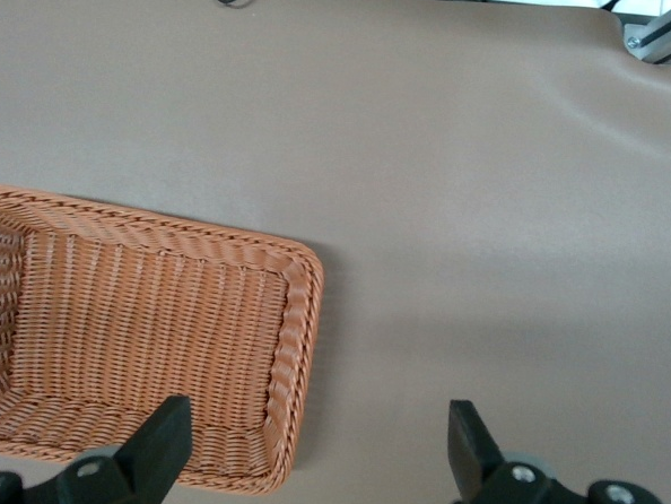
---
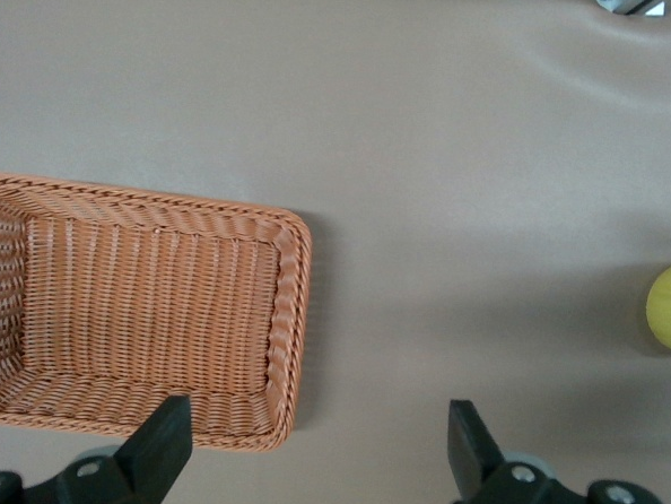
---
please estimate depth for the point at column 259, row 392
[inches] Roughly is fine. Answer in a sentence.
From the lens, the point at column 259, row 392 is about 19 inches away.
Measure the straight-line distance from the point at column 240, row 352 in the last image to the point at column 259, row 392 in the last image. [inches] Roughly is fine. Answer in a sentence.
The distance from the point at column 240, row 352 in the last image to the point at column 259, row 392 in the last image is 2 inches.
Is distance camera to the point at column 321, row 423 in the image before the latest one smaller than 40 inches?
Yep.
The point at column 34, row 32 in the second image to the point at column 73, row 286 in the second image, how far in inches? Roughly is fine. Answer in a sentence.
Measured point to point, the point at column 34, row 32 in the second image and the point at column 73, row 286 in the second image are 11 inches apart.
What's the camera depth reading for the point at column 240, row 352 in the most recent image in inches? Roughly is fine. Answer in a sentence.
The point at column 240, row 352 in the most recent image sits 19 inches from the camera.
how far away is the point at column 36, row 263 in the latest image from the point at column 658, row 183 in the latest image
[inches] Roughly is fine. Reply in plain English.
Straight-line distance, the point at column 658, row 183 in the latest image to the point at column 36, row 263 in the latest image: 28 inches.
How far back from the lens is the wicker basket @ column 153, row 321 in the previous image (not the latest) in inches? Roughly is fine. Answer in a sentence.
The range from the camera to the wicker basket @ column 153, row 321 in the previous image (not the latest) is 18 inches.
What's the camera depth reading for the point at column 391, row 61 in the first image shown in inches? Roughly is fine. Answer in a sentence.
The camera is separated from the point at column 391, row 61 in the first image shown by 18 inches.
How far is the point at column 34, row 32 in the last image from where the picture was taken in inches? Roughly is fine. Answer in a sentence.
The image puts the point at column 34, row 32 in the last image at a depth of 19 inches.
